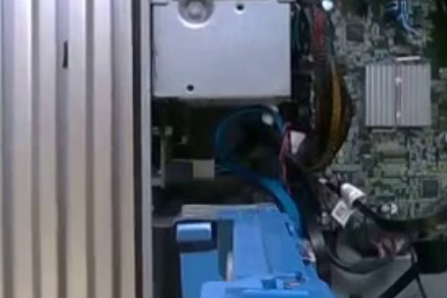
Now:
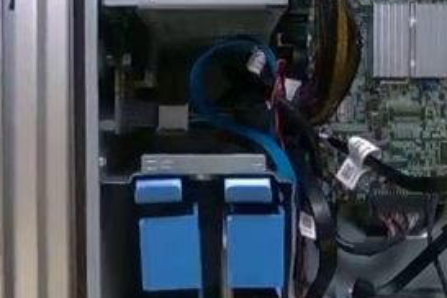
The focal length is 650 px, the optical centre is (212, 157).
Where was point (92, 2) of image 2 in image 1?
[146, 92]
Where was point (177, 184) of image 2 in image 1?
[208, 227]
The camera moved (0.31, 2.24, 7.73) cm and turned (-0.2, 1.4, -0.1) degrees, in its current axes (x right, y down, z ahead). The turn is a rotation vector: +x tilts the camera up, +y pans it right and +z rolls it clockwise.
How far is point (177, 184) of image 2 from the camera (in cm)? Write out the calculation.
In image 1: (208, 227)
Lens distortion: small
Without the rotation = (208, 227) rotated by (0.2, -1.4, 0.1) degrees = (192, 225)
Shift in y = 225 - 184 = 41 px
Pixels from centre = 225 - 157 = 68 px
Depth = (focal length · move down - pixels from centre · move ahead) / shift = (650 · 2.24 - 68 · 7.73) / 41 = (1456 - 525.64) / 41 = 930.36 / 41 = 22.7 cm
